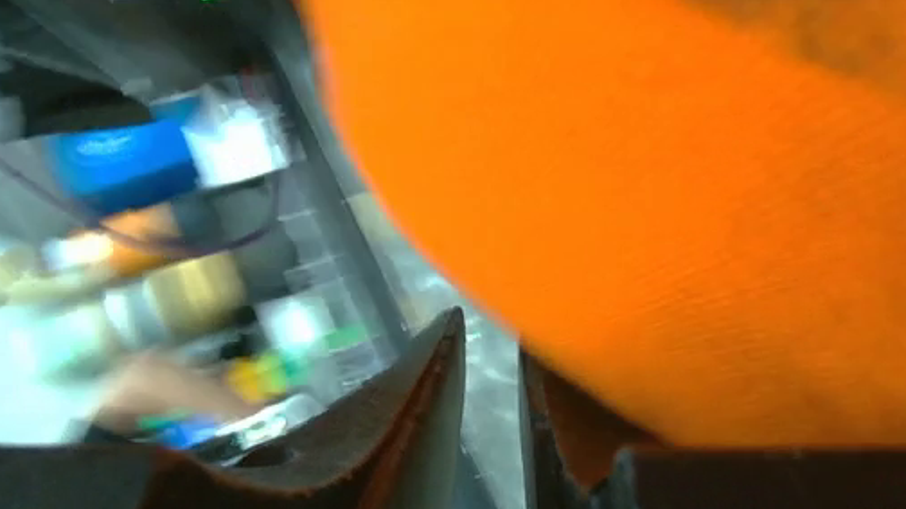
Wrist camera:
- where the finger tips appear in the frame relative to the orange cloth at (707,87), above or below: Below.
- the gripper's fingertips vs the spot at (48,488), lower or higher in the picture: Higher.
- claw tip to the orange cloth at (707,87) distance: 3.5 inches.
